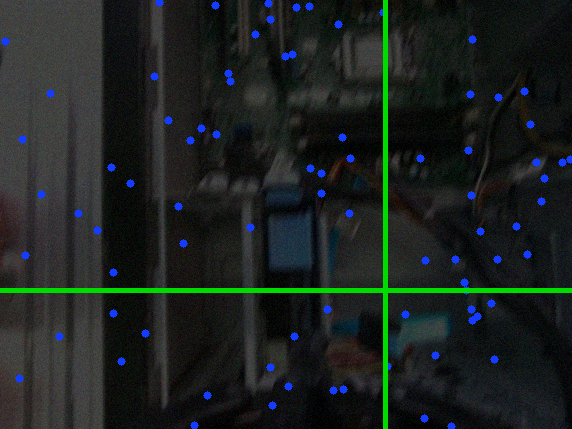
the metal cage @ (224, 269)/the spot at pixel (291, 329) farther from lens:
The metal cage @ (224, 269).
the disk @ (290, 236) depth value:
7 inches.
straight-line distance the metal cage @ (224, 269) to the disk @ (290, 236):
7 inches.
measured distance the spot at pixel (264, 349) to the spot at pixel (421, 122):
9 inches.
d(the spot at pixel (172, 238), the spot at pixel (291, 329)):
5 inches.
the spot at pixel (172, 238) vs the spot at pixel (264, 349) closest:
The spot at pixel (264, 349).
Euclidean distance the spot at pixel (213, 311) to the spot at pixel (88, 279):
5 inches.
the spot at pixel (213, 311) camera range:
13 inches.
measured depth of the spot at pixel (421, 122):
12 inches.
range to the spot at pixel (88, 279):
13 inches.
